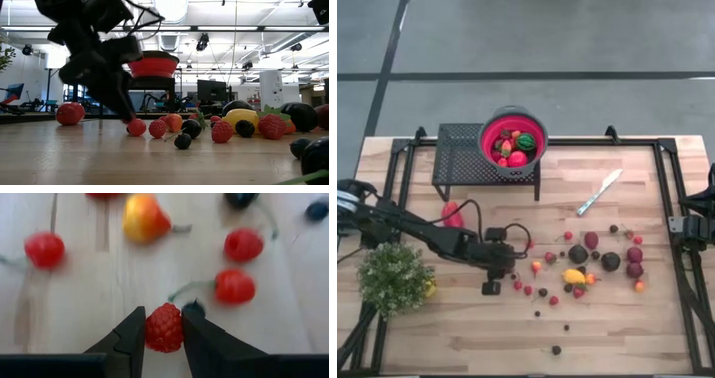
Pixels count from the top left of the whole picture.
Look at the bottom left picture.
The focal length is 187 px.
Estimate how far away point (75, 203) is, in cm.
14.6
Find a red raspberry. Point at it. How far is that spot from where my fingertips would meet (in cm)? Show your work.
Where the fingertips would meet: at (163, 315), depth ~ 11.0 cm
Red raspberry: at (163, 328), depth ~ 9.2 cm
Ahead = object depth - fingertip depth = 9.2 - 11.0 = -1.8 cm
Right of the fingertips ~ -0.2 cm
Down from the fingertips ~ 0.3 cm
Straight-line distance = sqrt(ahead**2 + right**2 + down**2) = sqrt((-1.8)**2 + (-0.2)**2 + 0.3**2) = 1.8 cm
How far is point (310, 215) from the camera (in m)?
0.139
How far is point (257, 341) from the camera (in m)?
0.117
